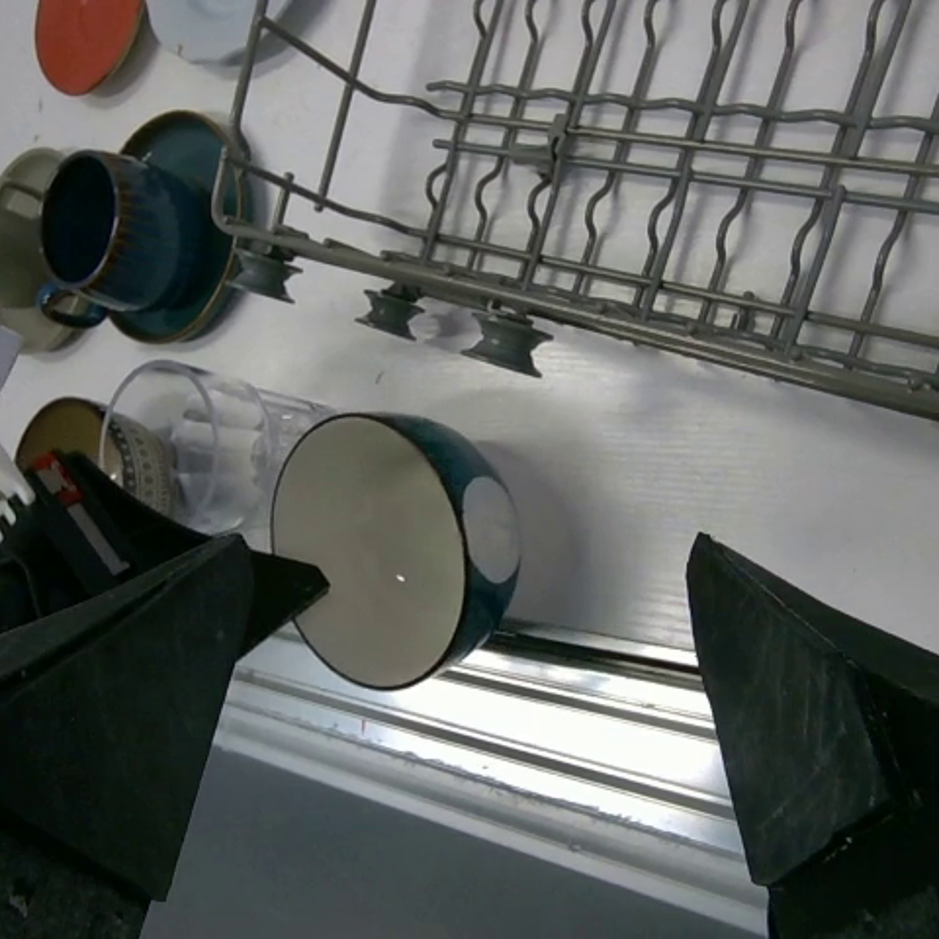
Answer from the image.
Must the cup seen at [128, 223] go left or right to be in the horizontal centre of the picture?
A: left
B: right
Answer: B
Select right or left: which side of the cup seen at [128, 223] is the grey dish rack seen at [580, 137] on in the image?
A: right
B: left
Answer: A
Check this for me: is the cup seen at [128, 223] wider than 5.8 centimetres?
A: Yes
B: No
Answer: A
